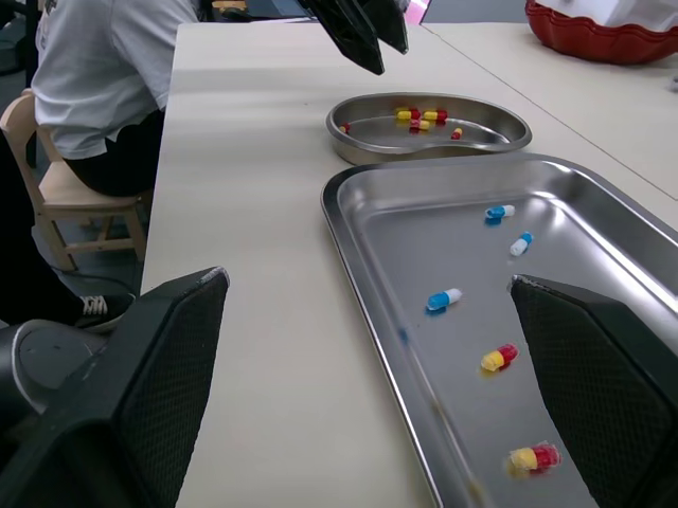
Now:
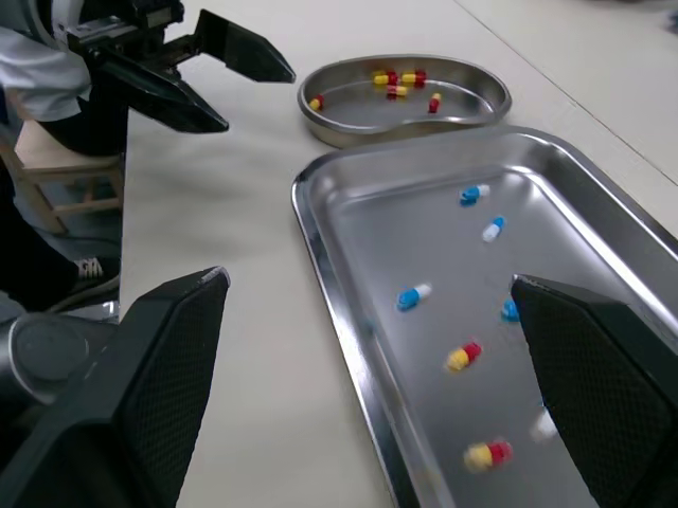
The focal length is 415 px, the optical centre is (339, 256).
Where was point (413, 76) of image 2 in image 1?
[435, 114]
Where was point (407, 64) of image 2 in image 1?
[429, 102]
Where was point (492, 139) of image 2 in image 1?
[515, 163]
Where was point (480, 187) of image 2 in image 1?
[505, 207]
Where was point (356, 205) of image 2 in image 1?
[384, 216]
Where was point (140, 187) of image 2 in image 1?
[170, 192]
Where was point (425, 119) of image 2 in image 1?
[449, 144]
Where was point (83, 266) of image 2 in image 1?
[88, 302]
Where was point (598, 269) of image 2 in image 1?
[630, 286]
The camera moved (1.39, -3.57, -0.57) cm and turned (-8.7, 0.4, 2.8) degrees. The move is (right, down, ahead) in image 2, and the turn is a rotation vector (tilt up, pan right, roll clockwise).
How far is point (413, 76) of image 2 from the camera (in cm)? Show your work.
Match in image 1: (435, 114)
Lens distortion: small
With the camera's turn undone = (435, 114) rotated by (8.7, -0.4, -2.8) degrees = (429, 35)
Shift in y = 35 − 76 = -41 px
Pixels from centre = 35 − 256 = -221 px
Depth = (focal length × move down − pixels from centre × move ahead) / shift = (415 × (-3.57) − (-221) × (-0.57)) / (-41) = (-1481.55 − 125.97) / (-41) = -1607.52 / (-41) = 39.2 cm
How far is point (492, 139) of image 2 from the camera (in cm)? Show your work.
Match in image 1: (515, 163)
Lens distortion: small
With the camera's turn undone = (515, 163) rotated by (8.7, -0.4, -2.8) degrees = (514, 85)
Shift in y = 85 − 139 = -54 px
Pixels from centre = 85 − 256 = -171 px
Depth = (focal length × move down − pixels from centre × move ahead) / shift = (415 × (-3.57) − (-171) × (-0.57)) / (-54) = (-1481.55 − 97.47) / (-54) = -1579.02 / (-54) = 29.2 cm
